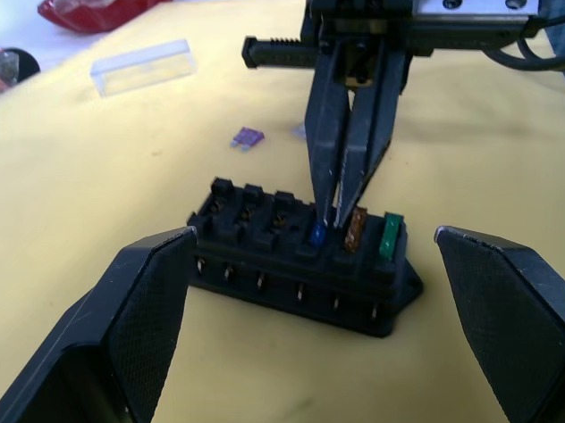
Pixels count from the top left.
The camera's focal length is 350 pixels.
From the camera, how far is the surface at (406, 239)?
Somewhere near 5 in.

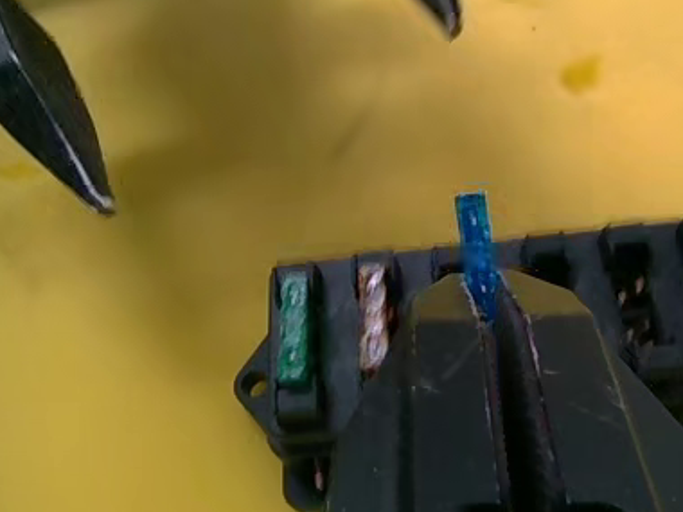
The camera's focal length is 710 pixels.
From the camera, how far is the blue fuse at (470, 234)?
Somewhere near 4 in.

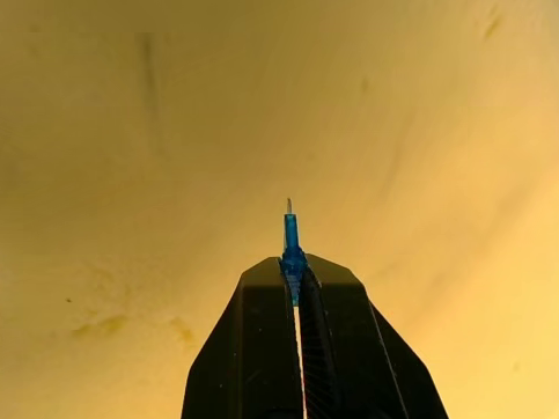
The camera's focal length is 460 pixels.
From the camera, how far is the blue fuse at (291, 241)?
Somewhere near 4 in.

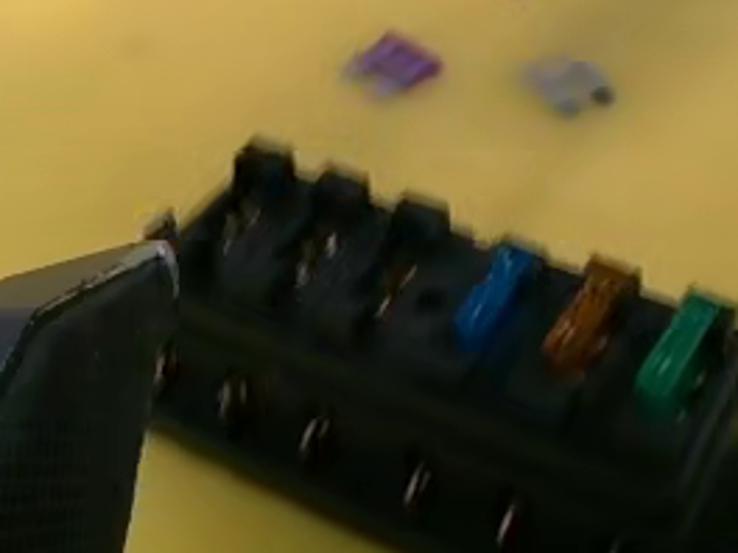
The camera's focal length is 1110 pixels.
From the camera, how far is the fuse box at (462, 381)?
Somewhere near 6 in.

